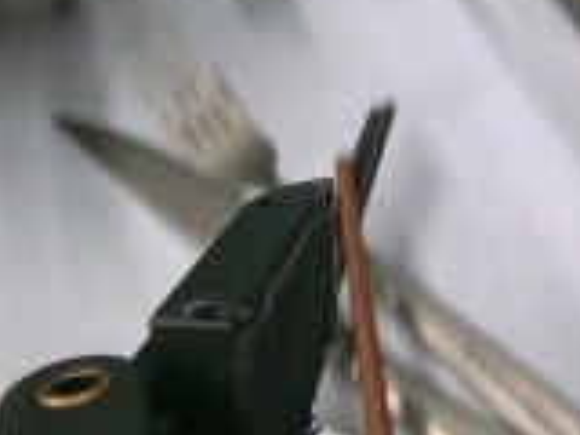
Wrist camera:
farthest of the brown chopstick at <371, 396> and the point at <346, 30>: The point at <346, 30>
depth to the point at <469, 309>: 8 inches
estimated depth of the point at <110, 266>: 10 inches
farther from camera (the point at <280, 23> vs the point at <273, 364>): The point at <280, 23>
camera range to the point at <179, 346>: 3 inches
